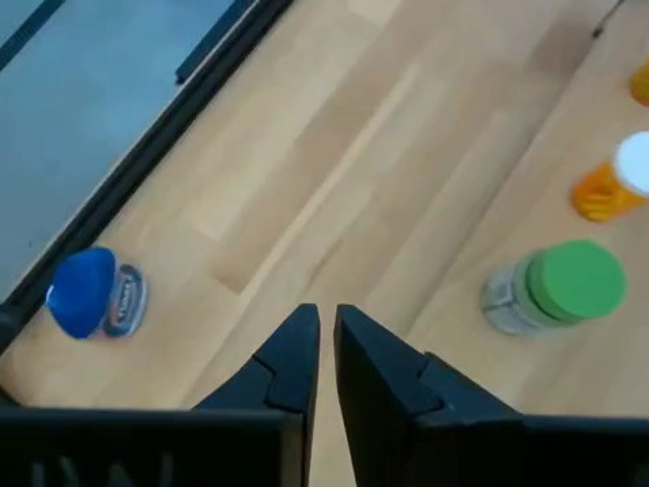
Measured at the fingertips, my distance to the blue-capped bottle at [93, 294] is 256 millimeters.
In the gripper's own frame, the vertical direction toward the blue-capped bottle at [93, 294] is down.
